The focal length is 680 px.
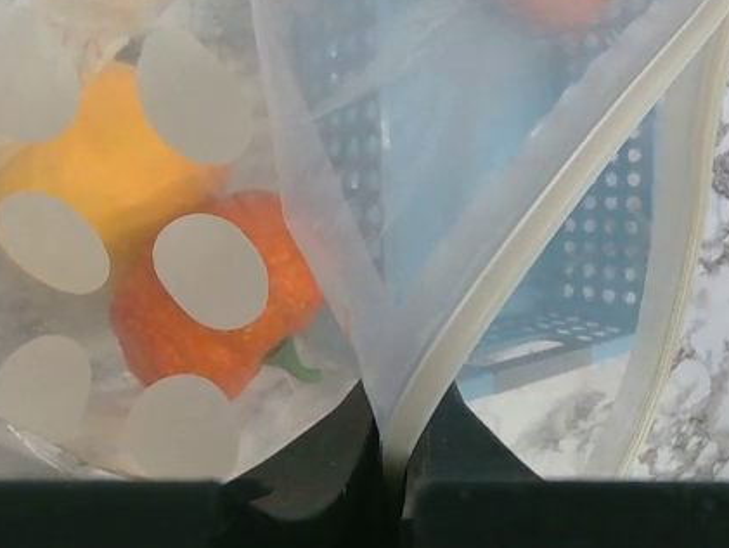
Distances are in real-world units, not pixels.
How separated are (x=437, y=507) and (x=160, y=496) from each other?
0.014 metres

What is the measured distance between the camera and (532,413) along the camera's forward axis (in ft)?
1.569

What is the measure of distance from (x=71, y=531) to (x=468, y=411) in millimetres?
75

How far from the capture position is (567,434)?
504 mm

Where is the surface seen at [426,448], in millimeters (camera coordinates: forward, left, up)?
(88, -8, -23)

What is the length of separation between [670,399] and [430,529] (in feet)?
2.067

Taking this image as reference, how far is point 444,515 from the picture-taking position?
33 mm

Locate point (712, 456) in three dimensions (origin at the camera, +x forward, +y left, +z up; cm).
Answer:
(64.8, -35.1, -18.5)

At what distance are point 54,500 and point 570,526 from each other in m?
0.025

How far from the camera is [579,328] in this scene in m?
0.413

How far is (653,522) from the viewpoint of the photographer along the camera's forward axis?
3.1 cm

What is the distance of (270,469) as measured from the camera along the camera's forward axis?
83 millimetres

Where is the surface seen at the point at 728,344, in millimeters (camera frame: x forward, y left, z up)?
(648, -367, -71)

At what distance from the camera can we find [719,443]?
0.656m

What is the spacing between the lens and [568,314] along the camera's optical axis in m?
0.420

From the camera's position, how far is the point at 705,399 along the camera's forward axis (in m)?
0.631
